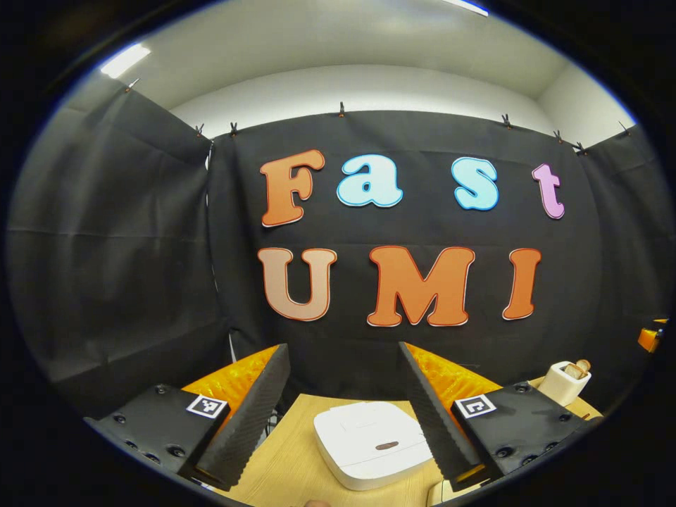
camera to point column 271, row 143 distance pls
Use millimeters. 885 mm
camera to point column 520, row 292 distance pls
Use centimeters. 56.9 cm
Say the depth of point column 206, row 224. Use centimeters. 89.6 cm
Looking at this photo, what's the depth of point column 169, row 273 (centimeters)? 64.0 cm
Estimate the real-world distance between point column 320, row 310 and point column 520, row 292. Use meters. 0.732 m
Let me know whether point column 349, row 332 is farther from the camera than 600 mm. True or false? true
